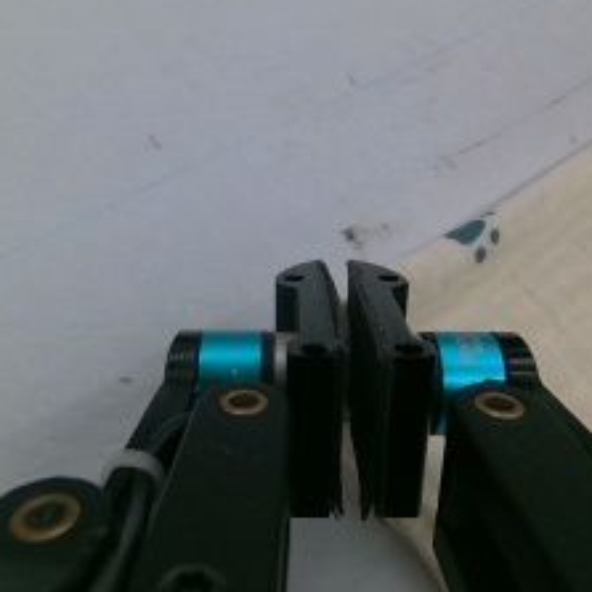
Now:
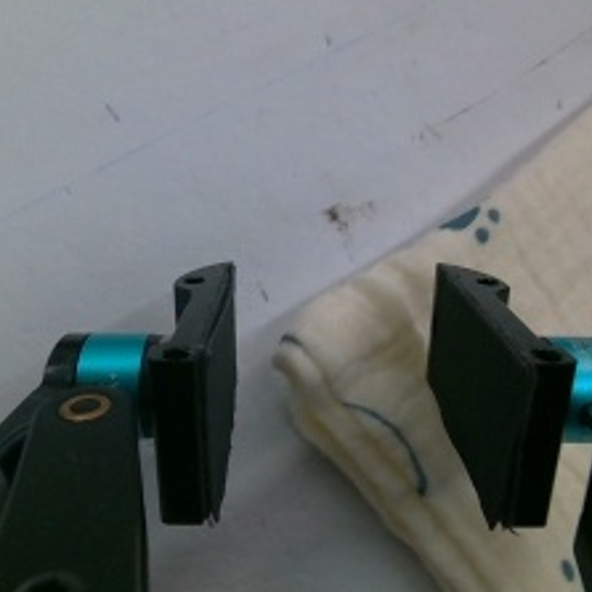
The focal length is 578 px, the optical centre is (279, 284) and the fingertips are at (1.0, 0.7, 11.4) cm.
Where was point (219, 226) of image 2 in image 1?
[245, 242]
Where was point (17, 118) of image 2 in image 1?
[72, 145]
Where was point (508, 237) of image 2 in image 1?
[506, 256]
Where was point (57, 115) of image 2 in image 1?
[106, 144]
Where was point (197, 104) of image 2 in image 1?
[230, 136]
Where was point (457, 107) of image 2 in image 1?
[473, 140]
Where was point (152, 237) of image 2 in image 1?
[184, 250]
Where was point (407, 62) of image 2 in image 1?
[426, 100]
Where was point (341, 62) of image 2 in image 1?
[363, 100]
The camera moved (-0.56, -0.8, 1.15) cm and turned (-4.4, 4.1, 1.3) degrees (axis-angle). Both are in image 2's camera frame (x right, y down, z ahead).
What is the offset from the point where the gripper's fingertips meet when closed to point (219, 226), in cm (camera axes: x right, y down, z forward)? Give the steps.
Match in image 1: (245, 242)
Lens distortion: small
With the camera's turn undone = (245, 242) rotated by (4.4, -4.1, -1.3) degrees = (201, 198)
Parallax in y = 198 - 226 = -28 px
Pixels from centre = 198 - 284 = -86 px
Depth = (focal length · move down - pixels from centre · move ahead) / parallax = (578 · (-0.8) - (-86) · 1.15) / (-28) = (-462.4 - (-98.9)) / (-28) = -363.5 / (-28) = 13.0 cm
Right of the camera = (x - centre x) · depth / focal length = (219 - 279) · 13.0 / 578 = -1.3 cm
Down from the camera = (y - centre y) · depth / focal length = (226 - 284) · 13.0 / 578 = -1.3 cm
Offset = (right, down, depth) - fingertips = (-1.3, -1.3, 13.0) - (1.0, 0.7, 11.4) = (-2.3, -2.0, 1.6) cm
Would closing now pinch that exact spot? no
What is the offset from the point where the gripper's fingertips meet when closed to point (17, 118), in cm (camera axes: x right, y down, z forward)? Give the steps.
Match in image 1: (72, 145)
Lens distortion: small
With the camera's turn undone = (72, 145) rotated by (4.4, -4.1, -1.3) degrees = (15, 98)
Parallax in y = 98 - 118 = -20 px
Pixels from centre = 98 - 284 = -186 px
Depth = (focal length · move down - pixels from centre · move ahead) / parallax = (578 · (-0.8) - (-186) · 1.15) / (-20) = (-462.4 - (-213.9)) / (-20) = -248.5 / (-20) = 12.4 cm
Right of the camera = (x - centre x) · depth / focal length = (17 - 279) · 12.4 / 578 = -5.6 cm
Down from the camera = (y - centre y) · depth / focal length = (118 - 284) · 12.4 / 578 = -3.6 cm
Offset = (right, down, depth) - fingertips = (-5.6, -3.6, 12.4) - (1.0, 0.7, 11.4) = (-6.6, -4.3, 1.0) cm
Would closing now pinch that exact spot? no
